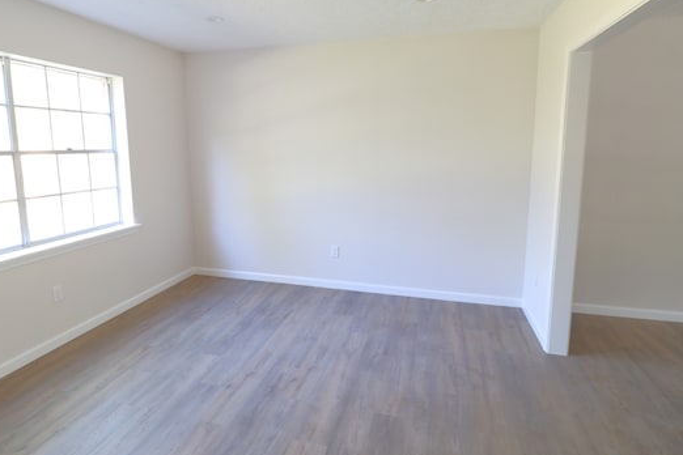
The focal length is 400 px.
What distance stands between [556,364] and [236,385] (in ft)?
7.28

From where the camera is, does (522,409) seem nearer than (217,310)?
Yes

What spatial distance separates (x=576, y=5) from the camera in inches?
101

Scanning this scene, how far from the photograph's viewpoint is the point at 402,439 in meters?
2.16

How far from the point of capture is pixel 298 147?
13.4 ft

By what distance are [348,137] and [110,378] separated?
284cm

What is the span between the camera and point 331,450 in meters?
2.06

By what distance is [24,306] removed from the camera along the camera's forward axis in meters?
2.65

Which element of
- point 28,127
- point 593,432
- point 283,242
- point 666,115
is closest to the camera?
point 593,432

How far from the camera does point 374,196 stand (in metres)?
4.02

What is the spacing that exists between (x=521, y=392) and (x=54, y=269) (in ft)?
11.0

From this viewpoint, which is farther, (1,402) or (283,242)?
(283,242)

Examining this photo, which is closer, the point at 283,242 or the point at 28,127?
the point at 28,127

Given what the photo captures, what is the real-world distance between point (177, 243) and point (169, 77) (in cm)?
180

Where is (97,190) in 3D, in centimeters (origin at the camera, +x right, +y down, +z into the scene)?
(-219, -34, 341)

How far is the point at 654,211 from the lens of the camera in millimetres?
3519

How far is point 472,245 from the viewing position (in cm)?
391

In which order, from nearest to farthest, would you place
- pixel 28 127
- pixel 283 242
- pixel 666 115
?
pixel 28 127 → pixel 666 115 → pixel 283 242

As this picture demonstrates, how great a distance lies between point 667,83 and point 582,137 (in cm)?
129

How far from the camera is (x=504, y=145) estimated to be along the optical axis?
3.67 metres

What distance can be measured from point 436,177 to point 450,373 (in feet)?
5.97

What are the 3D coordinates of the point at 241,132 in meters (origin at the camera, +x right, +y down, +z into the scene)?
(-1.10, -1.04, 4.21)

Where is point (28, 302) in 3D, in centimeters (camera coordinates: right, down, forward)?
(-221, 53, 268)
